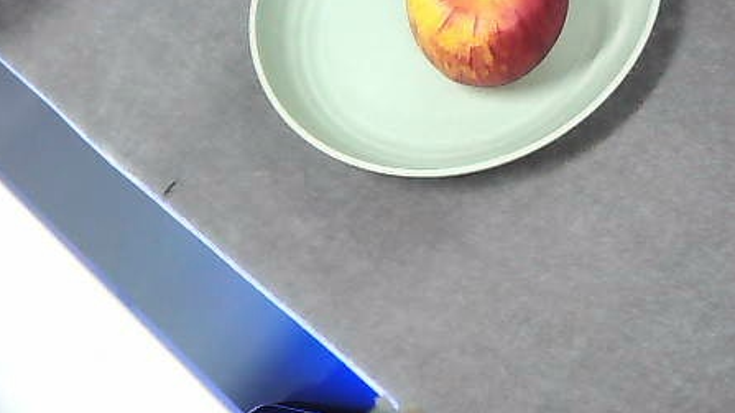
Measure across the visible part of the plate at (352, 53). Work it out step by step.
True size ≈ 19.5 cm
Opposite edges: (249, 32), (650, 32)
Size in the image = 650 - 249 = 401 px
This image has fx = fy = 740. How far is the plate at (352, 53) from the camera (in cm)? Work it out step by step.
Depth = focal length * true size / size in the image = 740 * 19.5 / 401 = 36.0 cm
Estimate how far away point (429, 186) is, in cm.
35.7
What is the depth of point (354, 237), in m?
0.357
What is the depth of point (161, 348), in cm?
35.9
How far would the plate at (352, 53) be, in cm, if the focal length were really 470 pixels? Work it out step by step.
Depth = focal length * true size / size in the image = 470 * 19.5 / 401 = 22.9 cm
